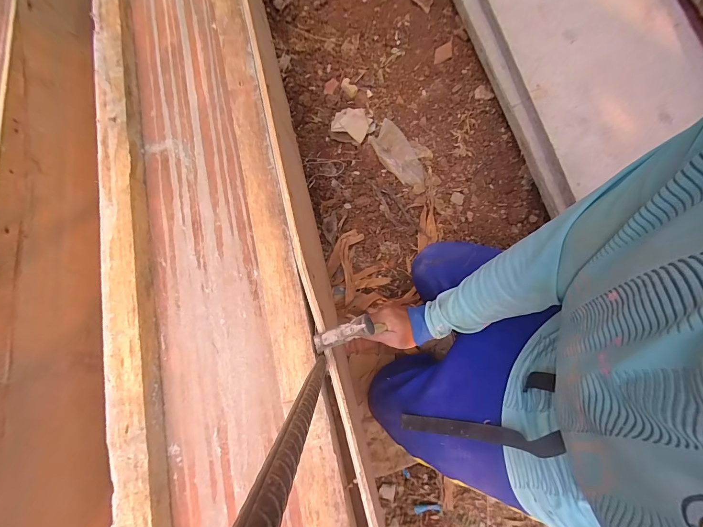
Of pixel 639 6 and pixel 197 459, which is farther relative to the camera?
pixel 639 6

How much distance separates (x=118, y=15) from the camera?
2.098ft

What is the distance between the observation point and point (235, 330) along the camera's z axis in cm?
49.2

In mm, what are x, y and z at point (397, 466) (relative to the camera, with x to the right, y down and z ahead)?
(98, 432, 673)

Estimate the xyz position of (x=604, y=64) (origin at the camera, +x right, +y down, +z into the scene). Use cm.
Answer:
(52.5, -41.3, 65.7)

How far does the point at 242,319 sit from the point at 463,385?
14.93 inches

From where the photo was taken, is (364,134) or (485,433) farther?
(364,134)

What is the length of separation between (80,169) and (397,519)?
3.126 ft

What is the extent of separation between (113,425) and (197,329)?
0.521 ft

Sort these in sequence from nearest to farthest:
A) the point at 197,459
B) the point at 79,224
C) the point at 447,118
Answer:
the point at 197,459, the point at 79,224, the point at 447,118

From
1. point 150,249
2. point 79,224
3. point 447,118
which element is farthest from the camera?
point 447,118

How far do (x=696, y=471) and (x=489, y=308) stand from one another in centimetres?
27.4

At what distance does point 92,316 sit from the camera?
1.894 feet

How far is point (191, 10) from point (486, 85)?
721 millimetres

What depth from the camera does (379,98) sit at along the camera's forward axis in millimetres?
919

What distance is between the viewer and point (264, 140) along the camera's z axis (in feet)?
1.763

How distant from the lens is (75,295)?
22.13 inches

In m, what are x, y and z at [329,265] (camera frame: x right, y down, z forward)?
(-0.054, 0.004, 0.800)

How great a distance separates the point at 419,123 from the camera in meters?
0.896

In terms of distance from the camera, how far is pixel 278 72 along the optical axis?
95.1cm

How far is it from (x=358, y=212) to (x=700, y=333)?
0.712 meters

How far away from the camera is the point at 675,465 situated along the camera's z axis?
19.4 cm

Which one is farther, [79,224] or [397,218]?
[397,218]
